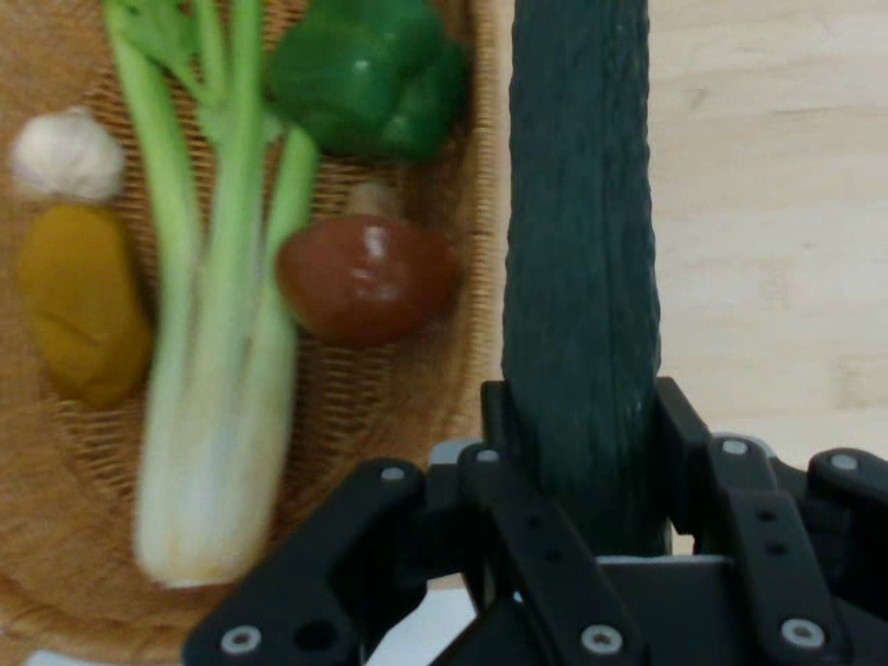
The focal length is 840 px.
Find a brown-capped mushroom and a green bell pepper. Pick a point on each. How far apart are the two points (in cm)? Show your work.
Brown-capped mushroom: at (362, 274), depth ~ 33.5 cm
Green bell pepper: at (368, 71), depth ~ 33.0 cm
Offset across the image ~ 7.9 cm
Depth offset = 33.5 - 33.0 = 0.5 cm
Total distance = sqrt(offset across the image**2 + depth offset**2) = sqrt(7.9**2 + 0.5**2) = 7.9 cm
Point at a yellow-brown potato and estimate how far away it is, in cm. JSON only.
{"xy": [82, 301], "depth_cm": 35.6}
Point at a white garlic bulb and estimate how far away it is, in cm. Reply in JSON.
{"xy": [63, 157], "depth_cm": 38.5}
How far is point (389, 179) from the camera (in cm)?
41.1
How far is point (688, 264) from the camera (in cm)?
39.9
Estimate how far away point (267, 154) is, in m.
0.407
